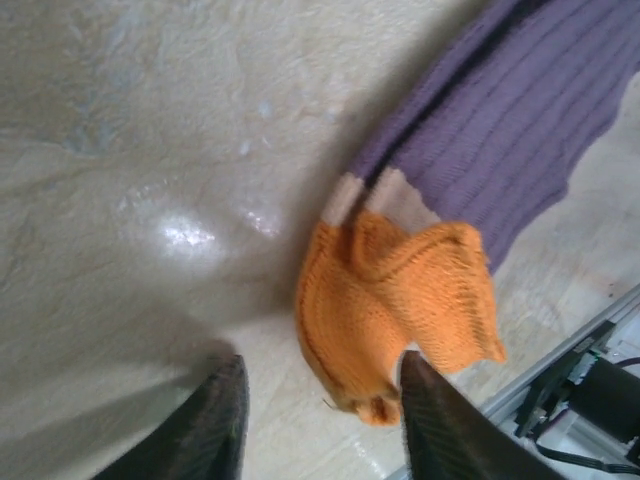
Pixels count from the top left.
How much is the distance from the spot at pixel (98, 431) to the spot at pixel (599, 239) (cm)? A rough figure will do.
Approximately 31 centimetres
How far does the spot at pixel (625, 313) lie from the point of view of this shot (cm)? A rough figure will do.
Approximately 51 centimetres
In terms of depth, which comes first from the camera: the spot at pixel (379, 431) or the spot at pixel (262, 80)?
The spot at pixel (262, 80)
Which is the closer of the two, the spot at pixel (599, 239) or the spot at pixel (98, 431)?
The spot at pixel (98, 431)
